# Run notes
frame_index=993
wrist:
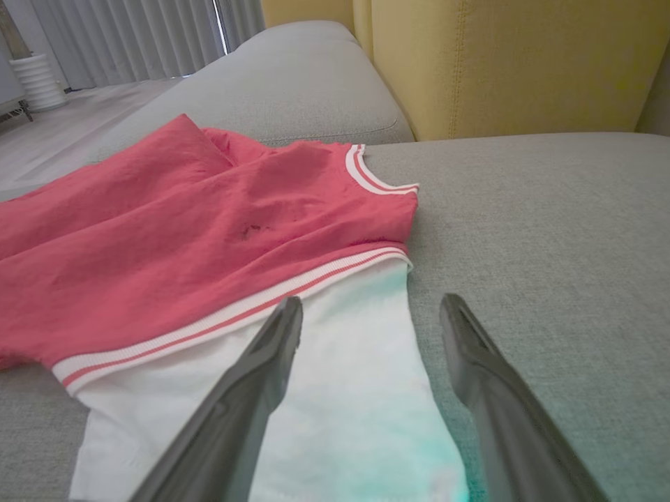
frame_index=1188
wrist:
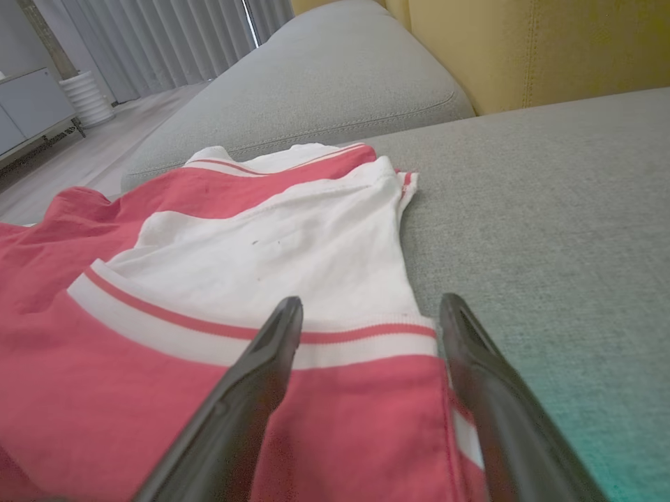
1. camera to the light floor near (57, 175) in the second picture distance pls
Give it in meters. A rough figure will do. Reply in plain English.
Around 2.07 m.
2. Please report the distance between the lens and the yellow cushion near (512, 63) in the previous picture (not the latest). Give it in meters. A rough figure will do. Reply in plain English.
0.43 m.
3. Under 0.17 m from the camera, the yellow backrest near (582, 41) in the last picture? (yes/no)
no
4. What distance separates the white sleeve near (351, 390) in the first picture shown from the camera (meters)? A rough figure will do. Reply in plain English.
Approximately 0.13 m.
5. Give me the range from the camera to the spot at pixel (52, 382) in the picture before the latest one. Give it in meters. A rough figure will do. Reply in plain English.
The depth is 0.15 m.
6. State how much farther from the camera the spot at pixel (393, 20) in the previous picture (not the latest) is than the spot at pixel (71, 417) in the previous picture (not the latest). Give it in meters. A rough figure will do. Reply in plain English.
The spot at pixel (393, 20) in the previous picture (not the latest) is farther by 0.67 m.
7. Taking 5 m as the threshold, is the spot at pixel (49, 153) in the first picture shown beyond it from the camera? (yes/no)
no
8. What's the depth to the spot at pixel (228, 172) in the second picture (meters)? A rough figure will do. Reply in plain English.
Around 0.25 m.
